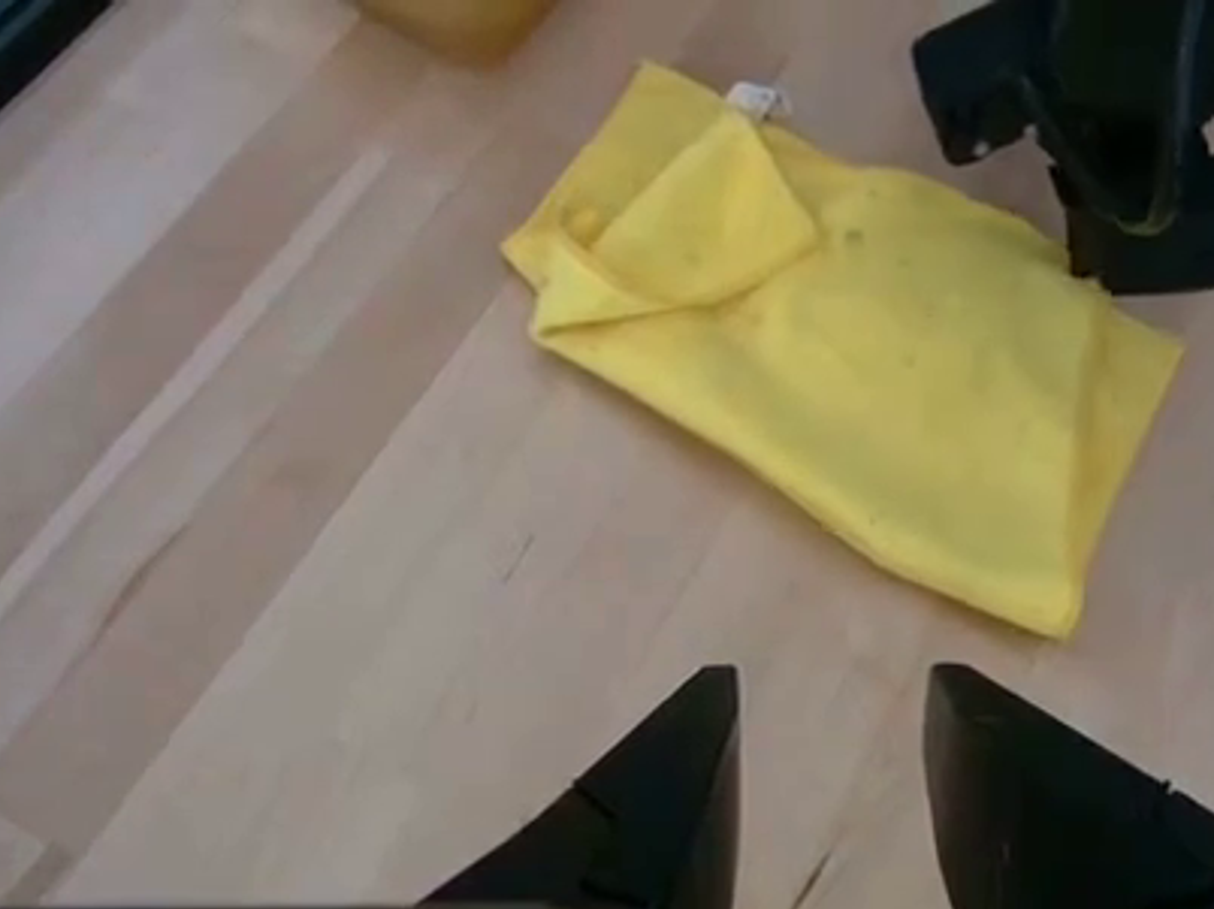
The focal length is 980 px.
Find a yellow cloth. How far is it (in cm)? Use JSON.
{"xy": [841, 318], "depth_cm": 44.6}
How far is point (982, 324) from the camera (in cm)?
45.3
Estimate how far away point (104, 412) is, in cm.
40.3
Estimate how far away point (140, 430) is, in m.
0.402
